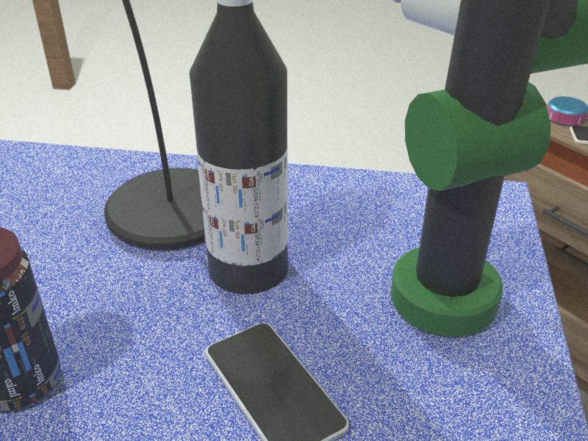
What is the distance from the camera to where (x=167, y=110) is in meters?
3.092

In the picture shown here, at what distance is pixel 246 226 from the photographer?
0.636 m

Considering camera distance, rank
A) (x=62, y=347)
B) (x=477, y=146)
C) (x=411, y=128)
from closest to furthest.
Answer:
(x=477, y=146), (x=411, y=128), (x=62, y=347)

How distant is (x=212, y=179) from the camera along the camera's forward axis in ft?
2.016

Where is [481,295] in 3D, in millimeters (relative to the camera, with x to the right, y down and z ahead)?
(183, 73, 638)

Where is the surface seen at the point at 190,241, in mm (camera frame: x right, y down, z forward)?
(-118, 24, 745)

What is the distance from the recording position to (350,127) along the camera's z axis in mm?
2961

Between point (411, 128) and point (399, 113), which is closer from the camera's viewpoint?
point (411, 128)

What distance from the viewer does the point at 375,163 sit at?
270.8 centimetres

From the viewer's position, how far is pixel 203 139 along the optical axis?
0.595 meters

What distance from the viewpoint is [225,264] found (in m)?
0.672

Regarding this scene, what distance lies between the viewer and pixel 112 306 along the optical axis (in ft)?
2.210

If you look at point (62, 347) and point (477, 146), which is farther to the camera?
point (62, 347)

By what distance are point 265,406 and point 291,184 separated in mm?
364

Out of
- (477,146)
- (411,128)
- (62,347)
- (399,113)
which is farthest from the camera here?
(399,113)

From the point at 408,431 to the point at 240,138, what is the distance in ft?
0.957

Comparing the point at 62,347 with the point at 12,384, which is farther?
the point at 62,347

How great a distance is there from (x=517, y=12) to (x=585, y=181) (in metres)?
1.097

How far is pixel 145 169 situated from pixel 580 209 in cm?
85.3

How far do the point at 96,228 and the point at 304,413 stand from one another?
14.45 inches

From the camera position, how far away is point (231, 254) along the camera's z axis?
660 mm

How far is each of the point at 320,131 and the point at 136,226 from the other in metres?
2.234

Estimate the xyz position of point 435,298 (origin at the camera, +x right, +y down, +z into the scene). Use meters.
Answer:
(0.138, 0.076, 0.634)
